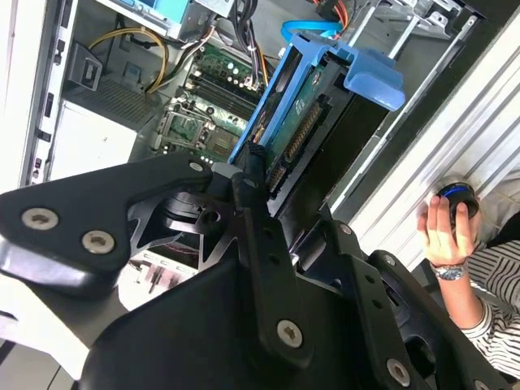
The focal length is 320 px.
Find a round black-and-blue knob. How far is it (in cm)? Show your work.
Position in the image: (457, 196)
Endpoints: (449, 206), (474, 195)
Size in the image = √((474 - 449)² + (206 - 195)²) = 27 px
Physical size ≈ 4.4 cm
Depth = focal length × physical size / size in the image = 320 × 4.4 / 27 = 52.1 cm
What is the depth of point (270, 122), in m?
0.168
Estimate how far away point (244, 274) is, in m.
0.078
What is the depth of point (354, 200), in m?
0.363
